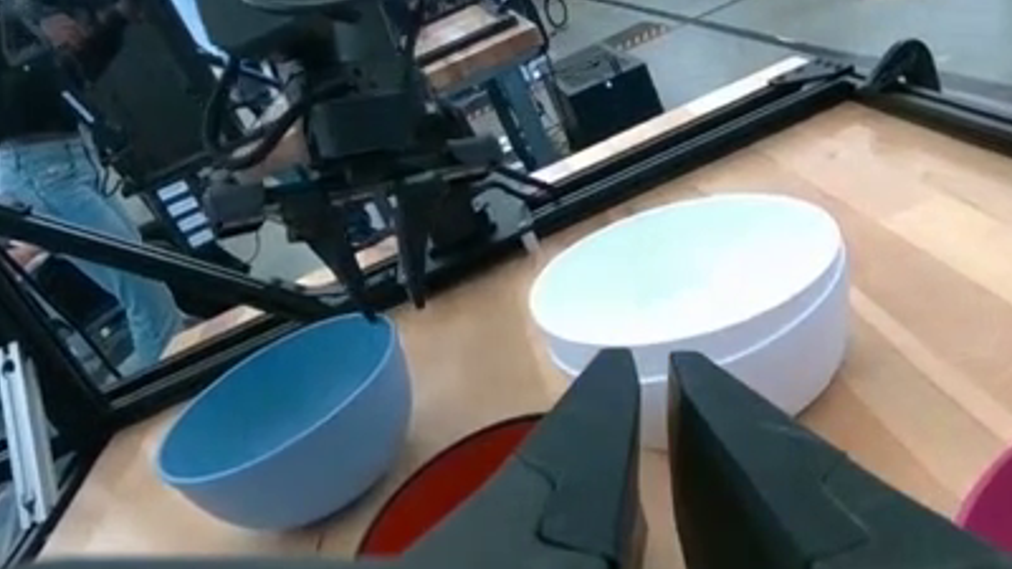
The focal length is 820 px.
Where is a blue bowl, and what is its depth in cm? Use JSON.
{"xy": [259, 476], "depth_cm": 41.3}
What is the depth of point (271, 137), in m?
0.483
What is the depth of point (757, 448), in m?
0.077
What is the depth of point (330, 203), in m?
0.488
